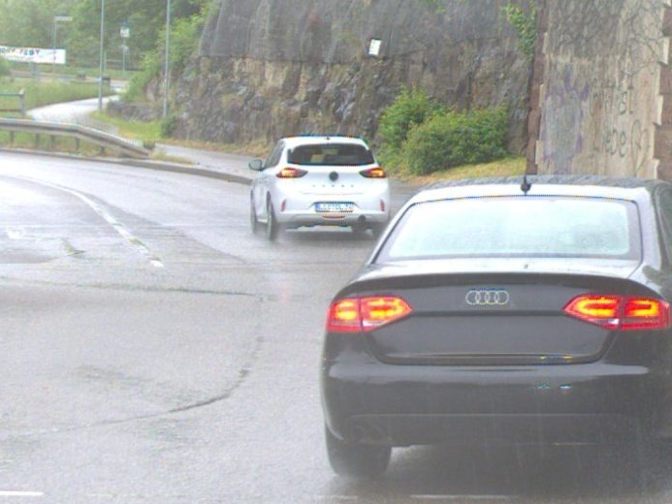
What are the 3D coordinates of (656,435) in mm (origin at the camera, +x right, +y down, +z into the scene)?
(1363, 778, 14137)

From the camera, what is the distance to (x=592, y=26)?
179 ft

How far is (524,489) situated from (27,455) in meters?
3.25

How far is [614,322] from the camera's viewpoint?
557 inches

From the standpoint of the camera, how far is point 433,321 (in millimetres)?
14193

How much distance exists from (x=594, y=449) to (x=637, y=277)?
0.76 metres

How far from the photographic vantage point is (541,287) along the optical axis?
14.1 m

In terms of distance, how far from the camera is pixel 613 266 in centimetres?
1410

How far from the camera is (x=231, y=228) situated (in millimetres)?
14137

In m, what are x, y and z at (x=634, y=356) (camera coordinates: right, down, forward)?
(1.26, 0.44, 13.97)

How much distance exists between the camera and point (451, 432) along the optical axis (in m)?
14.0

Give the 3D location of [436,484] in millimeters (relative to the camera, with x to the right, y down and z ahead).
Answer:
(457, 1047, 15075)

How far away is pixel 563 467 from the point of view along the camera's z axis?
1406 centimetres

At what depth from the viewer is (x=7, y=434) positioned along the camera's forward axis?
695 inches
